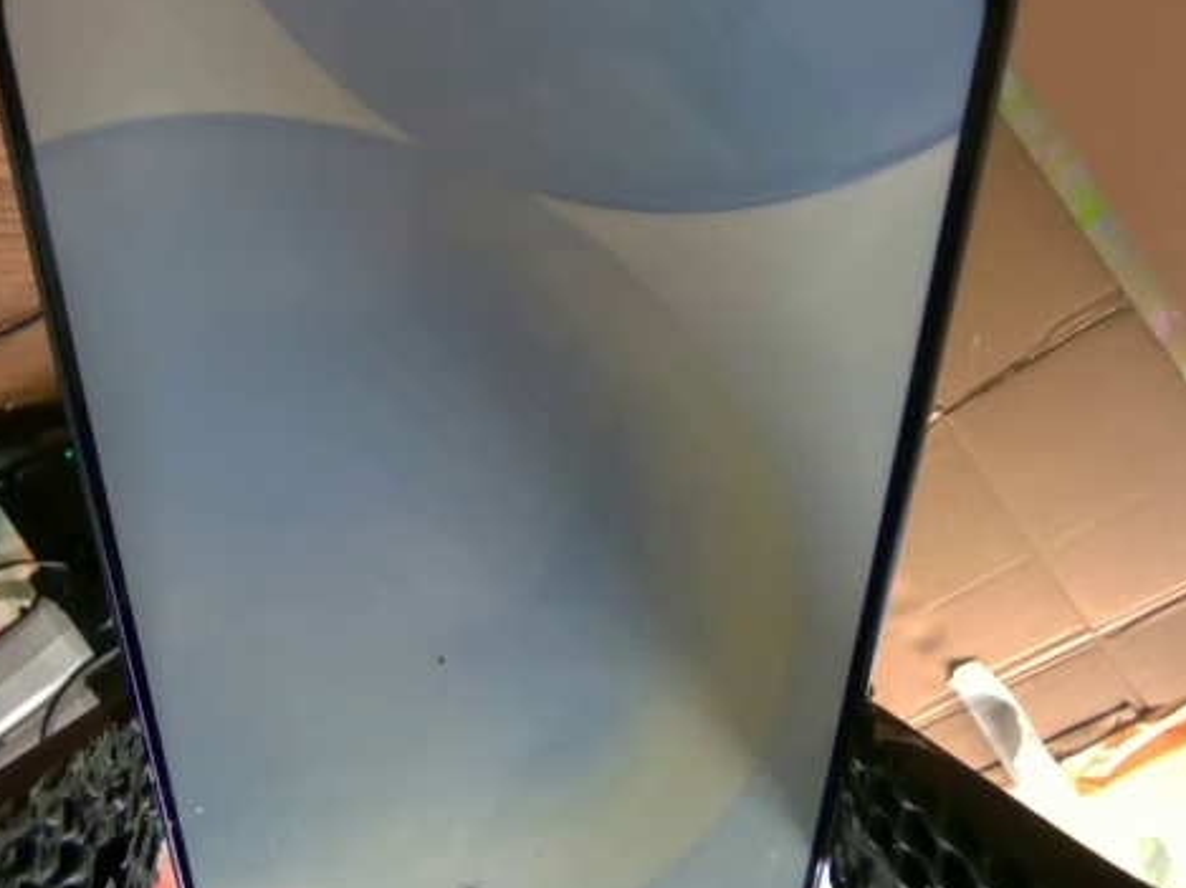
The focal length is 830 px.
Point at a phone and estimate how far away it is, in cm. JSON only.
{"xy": [499, 249], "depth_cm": 6.5}
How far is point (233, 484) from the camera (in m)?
0.073
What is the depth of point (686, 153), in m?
0.061
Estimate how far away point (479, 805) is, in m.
0.086
